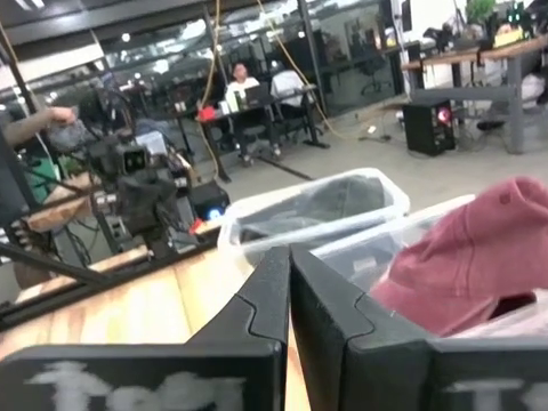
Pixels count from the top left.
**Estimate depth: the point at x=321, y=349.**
0.07 m

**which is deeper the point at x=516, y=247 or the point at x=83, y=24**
the point at x=83, y=24

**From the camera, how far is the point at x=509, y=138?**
3.10 m

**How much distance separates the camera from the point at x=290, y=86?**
4.37 m

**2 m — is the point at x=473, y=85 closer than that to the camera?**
no

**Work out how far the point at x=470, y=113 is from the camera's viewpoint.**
3.40 m

